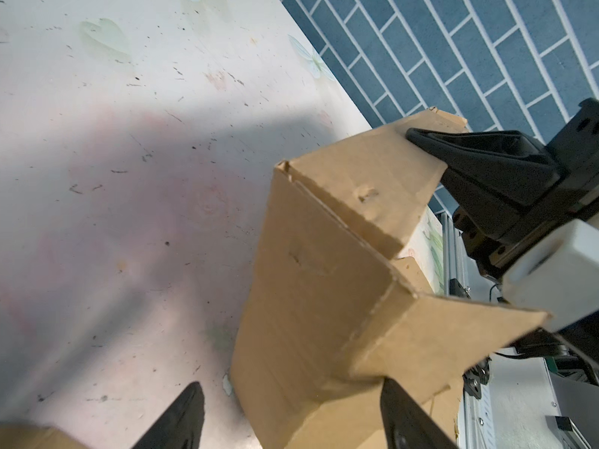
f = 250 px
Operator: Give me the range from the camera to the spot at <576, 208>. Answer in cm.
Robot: About 14.2 centimetres.
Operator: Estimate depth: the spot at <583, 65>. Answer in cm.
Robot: Estimated at 46.1 centimetres.
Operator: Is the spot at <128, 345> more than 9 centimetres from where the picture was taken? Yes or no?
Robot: Yes.
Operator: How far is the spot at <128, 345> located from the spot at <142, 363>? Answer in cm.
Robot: It's about 1.4 centimetres.
